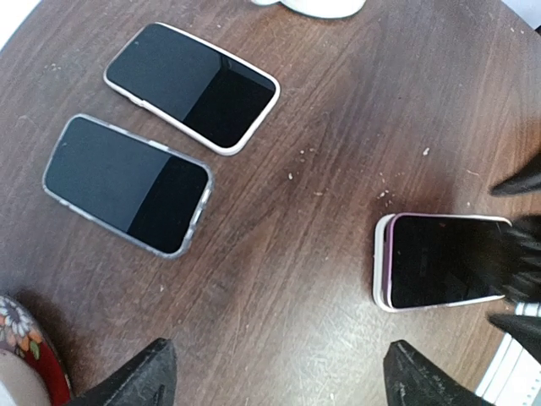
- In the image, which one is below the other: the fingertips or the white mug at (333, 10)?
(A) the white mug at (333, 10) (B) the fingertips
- (B) the fingertips
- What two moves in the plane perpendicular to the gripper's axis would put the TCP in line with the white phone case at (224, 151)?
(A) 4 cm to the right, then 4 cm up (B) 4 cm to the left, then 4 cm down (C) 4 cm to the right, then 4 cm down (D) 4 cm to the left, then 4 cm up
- (D) 4 cm to the left, then 4 cm up
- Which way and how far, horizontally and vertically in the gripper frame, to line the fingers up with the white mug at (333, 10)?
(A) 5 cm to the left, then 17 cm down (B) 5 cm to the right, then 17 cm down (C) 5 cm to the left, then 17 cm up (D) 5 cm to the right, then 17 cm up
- (D) 5 cm to the right, then 17 cm up
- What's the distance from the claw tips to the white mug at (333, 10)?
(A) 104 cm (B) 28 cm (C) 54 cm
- (B) 28 cm
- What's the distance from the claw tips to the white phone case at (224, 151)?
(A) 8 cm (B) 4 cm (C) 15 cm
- (C) 15 cm
